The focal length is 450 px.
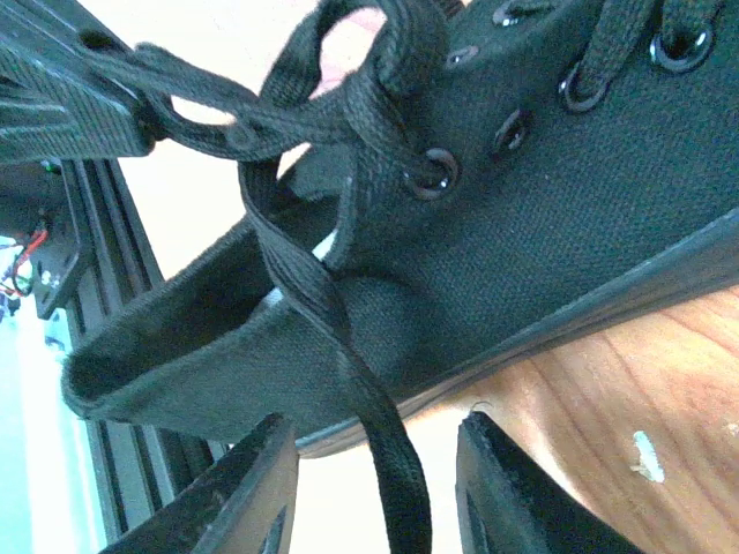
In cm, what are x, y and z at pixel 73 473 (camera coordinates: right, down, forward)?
(-16.7, 11.1, 25.1)

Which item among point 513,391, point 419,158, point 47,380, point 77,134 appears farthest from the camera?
point 47,380

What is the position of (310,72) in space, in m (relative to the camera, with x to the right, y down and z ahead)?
(-0.010, -0.035, 0.078)

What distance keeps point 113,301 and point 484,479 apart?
10.26 inches

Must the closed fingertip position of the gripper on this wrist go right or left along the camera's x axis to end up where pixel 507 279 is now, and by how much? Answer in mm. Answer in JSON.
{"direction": "right", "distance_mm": 26}

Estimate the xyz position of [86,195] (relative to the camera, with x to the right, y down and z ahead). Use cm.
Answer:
(-20.5, -5.8, 32.4)

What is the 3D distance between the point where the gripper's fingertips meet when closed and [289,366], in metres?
0.03

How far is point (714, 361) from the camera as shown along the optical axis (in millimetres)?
95

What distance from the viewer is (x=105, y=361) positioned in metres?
0.12

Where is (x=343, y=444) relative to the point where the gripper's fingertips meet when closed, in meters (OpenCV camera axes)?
(-0.009, 0.015, 0.037)

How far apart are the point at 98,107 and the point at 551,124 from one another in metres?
0.09

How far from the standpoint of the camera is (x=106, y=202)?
1.018 feet

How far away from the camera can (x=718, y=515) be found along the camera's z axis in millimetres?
90

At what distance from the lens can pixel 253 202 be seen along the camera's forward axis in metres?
0.09

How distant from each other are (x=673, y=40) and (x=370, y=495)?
0.439ft

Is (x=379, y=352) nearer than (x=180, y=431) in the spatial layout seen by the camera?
Yes

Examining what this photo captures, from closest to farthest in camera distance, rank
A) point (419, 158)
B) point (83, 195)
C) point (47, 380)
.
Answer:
point (419, 158) < point (47, 380) < point (83, 195)

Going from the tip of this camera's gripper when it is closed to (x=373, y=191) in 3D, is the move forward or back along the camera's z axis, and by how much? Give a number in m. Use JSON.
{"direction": "back", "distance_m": 0.021}

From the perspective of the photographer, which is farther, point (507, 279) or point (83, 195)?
point (83, 195)

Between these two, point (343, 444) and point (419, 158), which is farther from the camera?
point (343, 444)

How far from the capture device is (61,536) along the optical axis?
0.24 m

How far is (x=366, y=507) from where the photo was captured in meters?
0.14

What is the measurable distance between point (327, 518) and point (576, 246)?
0.12 metres

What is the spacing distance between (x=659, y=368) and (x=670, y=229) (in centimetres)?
3.8

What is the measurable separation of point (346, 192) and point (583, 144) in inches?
1.75

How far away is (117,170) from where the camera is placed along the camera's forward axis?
31.1cm

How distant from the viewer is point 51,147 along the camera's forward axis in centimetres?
10.2
